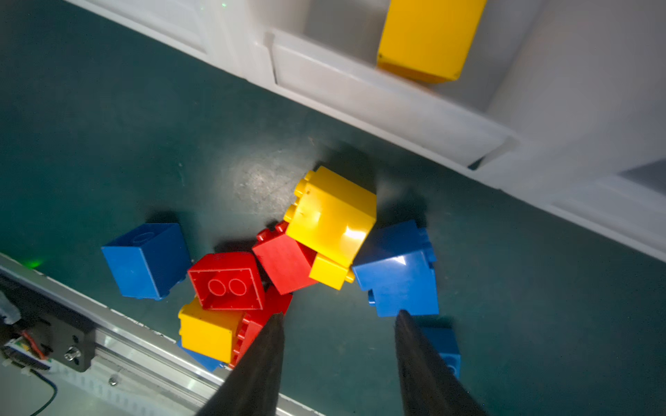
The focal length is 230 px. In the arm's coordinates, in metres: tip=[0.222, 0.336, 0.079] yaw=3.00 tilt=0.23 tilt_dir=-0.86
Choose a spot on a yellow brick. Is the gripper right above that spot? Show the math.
Yellow brick: pixel (331, 215)
Spot straight below the gripper: (342, 270)
Offset right in the image: about -0.005 m
Offset up in the image: about 0.031 m
Image right, in the arm's axes = (cos(yaw), sin(yaw)) = (cos(3.00), sin(3.00)) = (-0.990, 0.141)
Image up, in the arm's axes = (-sin(yaw), cos(yaw)) = (-0.141, -0.990)
Move = offset right * image right + offset up * image up = -0.005 * (-0.990, 0.141) + 0.031 * (-0.141, -0.990) = (0.001, -0.031) m
Goal = tip + move = (0.222, 0.336) + (0.001, -0.031) = (0.223, 0.305) m
Distance to move = sqrt(0.001^2 + (-0.031)^2) = 0.031 m
Lined up (within 0.02 m)? 0.031 >= 0.02, so no
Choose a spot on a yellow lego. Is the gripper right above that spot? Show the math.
Yellow lego: pixel (209, 328)
Spot straight below the gripper: (342, 270)
Offset right in the image: about -0.092 m
Offset up in the image: about -0.055 m
Image right, in the arm's axes = (cos(yaw), sin(yaw)) = (cos(3.00), sin(3.00)) = (-0.990, 0.141)
Image up, in the arm's axes = (-sin(yaw), cos(yaw)) = (-0.141, -0.990)
Move = offset right * image right + offset up * image up = -0.092 * (-0.990, 0.141) + (-0.055) * (-0.141, -0.990) = (0.099, 0.041) m
Goal = tip + move = (0.222, 0.336) + (0.099, 0.041) = (0.321, 0.377) m
Distance to move = sqrt(0.099^2 + 0.041^2) = 0.107 m
Lined up (within 0.02 m)? 0.107 >= 0.02, so no
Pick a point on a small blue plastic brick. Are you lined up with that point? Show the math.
Small blue plastic brick: pixel (146, 256)
Spot straight below the gripper: (342, 270)
Offset right in the image: about -0.129 m
Offset up in the image: about -0.005 m, after correcting for the viewing angle (in raw pixels, the point is above the landing spot)
Image right, in the arm's axes = (cos(yaw), sin(yaw)) = (cos(3.00), sin(3.00)) = (-0.990, 0.141)
Image up, in the arm's axes = (-sin(yaw), cos(yaw)) = (-0.141, -0.990)
Move = offset right * image right + offset up * image up = -0.129 * (-0.990, 0.141) + (-0.005) * (-0.141, -0.990) = (0.128, -0.013) m
Goal = tip + move = (0.222, 0.336) + (0.128, -0.013) = (0.350, 0.323) m
Distance to move = sqrt(0.128^2 + (-0.013)^2) = 0.129 m
Lined up (within 0.02 m)? 0.129 >= 0.02, so no
